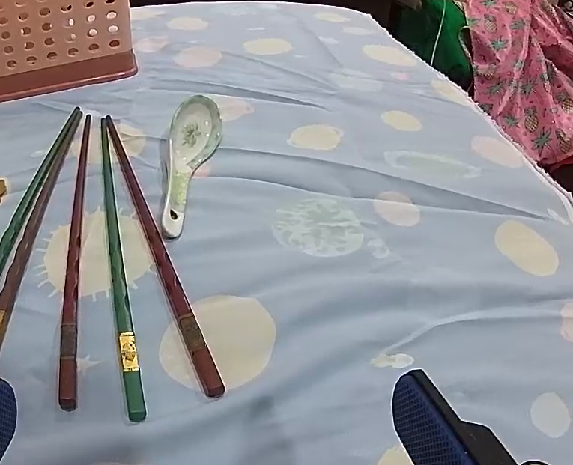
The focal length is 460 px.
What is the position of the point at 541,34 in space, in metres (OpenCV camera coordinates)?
(0.633, -0.471, 0.923)

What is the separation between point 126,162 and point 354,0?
0.792 meters

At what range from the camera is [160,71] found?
1.318ft

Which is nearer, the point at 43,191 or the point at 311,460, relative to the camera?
the point at 311,460

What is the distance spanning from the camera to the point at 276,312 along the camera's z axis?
0.214 m

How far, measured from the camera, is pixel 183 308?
0.207 m

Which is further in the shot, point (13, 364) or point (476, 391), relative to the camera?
point (476, 391)

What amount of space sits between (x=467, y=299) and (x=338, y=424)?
10.4 centimetres

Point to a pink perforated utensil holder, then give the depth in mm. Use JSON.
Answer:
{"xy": [32, 24], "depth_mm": 324}

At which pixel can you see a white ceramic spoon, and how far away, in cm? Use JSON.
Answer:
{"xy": [188, 159], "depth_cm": 29.3}

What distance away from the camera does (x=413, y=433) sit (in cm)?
10.7

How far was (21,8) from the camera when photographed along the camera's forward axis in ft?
1.016

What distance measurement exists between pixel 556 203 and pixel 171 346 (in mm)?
293

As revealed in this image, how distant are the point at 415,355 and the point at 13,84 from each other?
0.385 metres

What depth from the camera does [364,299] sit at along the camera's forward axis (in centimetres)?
22.6

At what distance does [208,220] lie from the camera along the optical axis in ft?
0.841

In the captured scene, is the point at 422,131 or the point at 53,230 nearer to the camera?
the point at 53,230

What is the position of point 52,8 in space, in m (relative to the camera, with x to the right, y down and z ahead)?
(-0.188, -0.193, 0.322)

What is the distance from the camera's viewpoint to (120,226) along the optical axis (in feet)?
0.806
